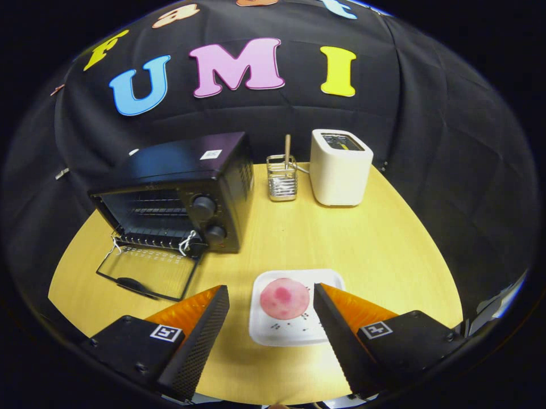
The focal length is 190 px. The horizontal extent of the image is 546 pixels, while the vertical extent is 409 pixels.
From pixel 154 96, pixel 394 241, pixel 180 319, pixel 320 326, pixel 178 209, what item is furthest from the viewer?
pixel 154 96

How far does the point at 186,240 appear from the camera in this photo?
0.312 m

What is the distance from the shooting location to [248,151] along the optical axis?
1.381 feet

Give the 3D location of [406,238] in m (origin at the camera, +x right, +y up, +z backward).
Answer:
(0.309, -0.087, -0.344)

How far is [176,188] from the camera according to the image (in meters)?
0.243

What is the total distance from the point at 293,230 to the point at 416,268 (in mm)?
289

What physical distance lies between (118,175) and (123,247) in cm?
22.2

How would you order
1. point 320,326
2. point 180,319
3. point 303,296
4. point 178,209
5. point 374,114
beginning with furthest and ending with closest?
point 374,114 → point 178,209 → point 303,296 → point 320,326 → point 180,319

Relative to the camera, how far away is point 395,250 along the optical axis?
1.059 feet

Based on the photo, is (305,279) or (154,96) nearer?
(305,279)

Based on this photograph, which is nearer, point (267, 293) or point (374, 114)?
point (267, 293)

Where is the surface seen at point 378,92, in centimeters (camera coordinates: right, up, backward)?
(49.3, 61.2, -61.3)

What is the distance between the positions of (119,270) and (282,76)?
88.8 centimetres

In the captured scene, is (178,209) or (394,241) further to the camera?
(178,209)

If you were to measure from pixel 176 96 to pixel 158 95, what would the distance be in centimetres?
8.9

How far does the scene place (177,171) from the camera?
0.251 m

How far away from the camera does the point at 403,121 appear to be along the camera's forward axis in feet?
2.232

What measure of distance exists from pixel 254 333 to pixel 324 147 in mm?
424

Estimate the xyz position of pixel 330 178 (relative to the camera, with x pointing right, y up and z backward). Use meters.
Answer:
(0.130, 0.069, -0.405)

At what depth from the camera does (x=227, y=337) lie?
8.15 inches

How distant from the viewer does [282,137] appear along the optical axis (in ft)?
2.437

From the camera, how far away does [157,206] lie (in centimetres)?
40.2

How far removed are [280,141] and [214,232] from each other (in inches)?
23.58
